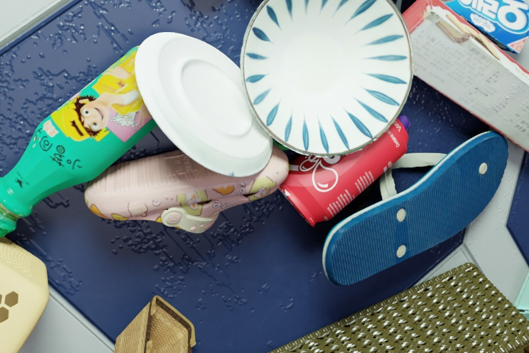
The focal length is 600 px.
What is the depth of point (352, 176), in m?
0.62
